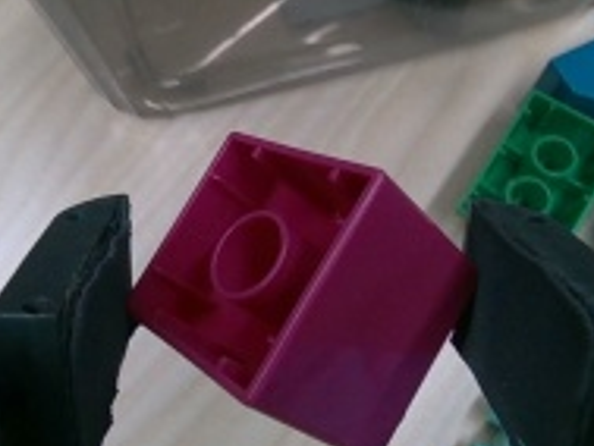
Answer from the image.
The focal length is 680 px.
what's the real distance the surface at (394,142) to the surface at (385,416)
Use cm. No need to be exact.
15 cm
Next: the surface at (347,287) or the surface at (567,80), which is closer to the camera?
the surface at (347,287)
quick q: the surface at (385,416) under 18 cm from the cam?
yep
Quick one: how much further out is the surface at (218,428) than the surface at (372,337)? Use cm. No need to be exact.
12 cm
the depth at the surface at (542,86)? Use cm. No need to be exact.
22 cm
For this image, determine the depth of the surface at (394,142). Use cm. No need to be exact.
24 cm
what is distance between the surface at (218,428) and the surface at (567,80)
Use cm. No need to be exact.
15 cm
